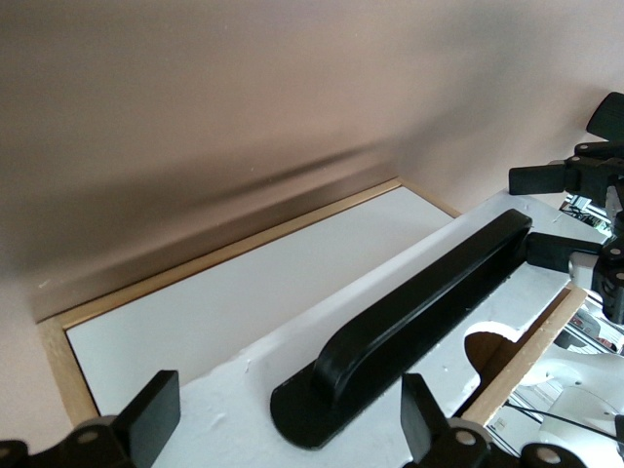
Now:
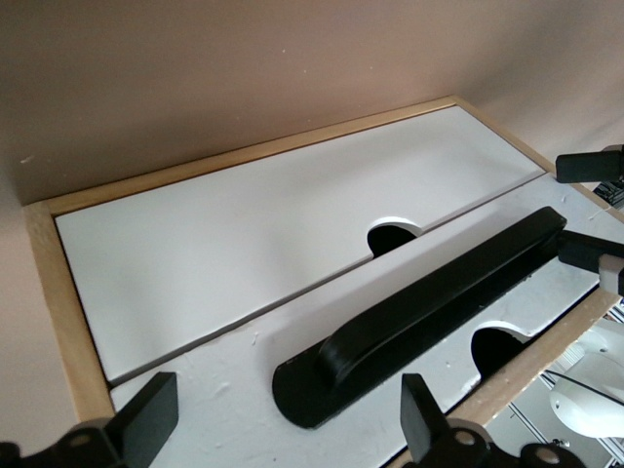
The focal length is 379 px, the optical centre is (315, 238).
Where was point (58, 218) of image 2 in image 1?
[68, 331]
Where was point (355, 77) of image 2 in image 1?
[312, 177]
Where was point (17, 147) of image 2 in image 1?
[36, 276]
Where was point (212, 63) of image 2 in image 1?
[194, 187]
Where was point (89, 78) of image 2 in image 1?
[97, 214]
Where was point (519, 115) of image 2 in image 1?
[459, 181]
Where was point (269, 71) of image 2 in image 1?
[241, 185]
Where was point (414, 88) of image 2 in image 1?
[364, 176]
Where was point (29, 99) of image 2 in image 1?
[50, 238]
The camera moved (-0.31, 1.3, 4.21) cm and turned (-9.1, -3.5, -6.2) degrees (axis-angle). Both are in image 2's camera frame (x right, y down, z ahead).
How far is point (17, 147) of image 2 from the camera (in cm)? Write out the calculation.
Same point in image 1: (36, 276)
Lens distortion: small
Corrected for the turn = (36, 276) rotated by (9.1, 3.5, 6.2) degrees = (70, 187)
Disparity in x = 70 - 17 = 53 px
Pixels from centre = 70 - 315 = -245 px
Depth = (focal length * move right - pixels from centre * move ahead) / disparity = (379 * (-0.31) - (-245) * 4.21) / 53 = (-117.49 - (-1031.45)) / 53 = 913.96 / 53 = 17.2 cm
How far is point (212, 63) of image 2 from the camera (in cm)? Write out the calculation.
Same point in image 1: (194, 187)
Lens distortion: small
Corrected for the turn = (194, 187) rotated by (9.1, 3.5, 6.2) degrees = (225, 113)
Disparity in y = 113 - 63 = 50 px
Pixels from centre = 113 - 238 = -125 px
Depth = (focal length * move down - pixels from centre * move ahead) / disparity = (379 * 1.3 - (-125) * 4.21) / 50 = (492.7 - (-526.25)) / 50 = 1018.95 / 50 = 20.4 cm
